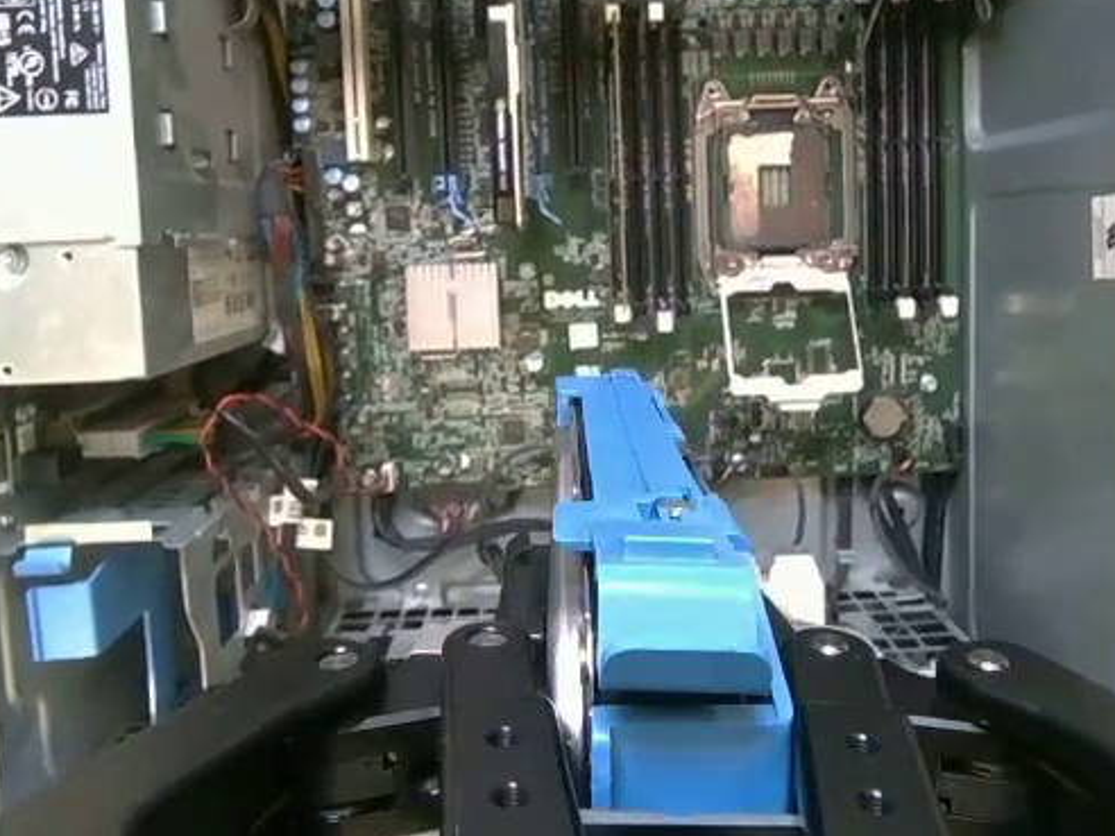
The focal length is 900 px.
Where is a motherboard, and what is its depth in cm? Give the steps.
Location: (624, 123)
Endpoints: (318, 161), (955, 148)
Apparent span = √((955 - 318)² + (161 - 148)²) = 637 px
True span ≈ 30.9 cm
Depth = focal length × true span / apparent span = 900 × 30.9 / 637 = 43.7 cm
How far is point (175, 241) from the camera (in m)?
0.312
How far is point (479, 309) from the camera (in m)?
0.433
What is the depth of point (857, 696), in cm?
9.6
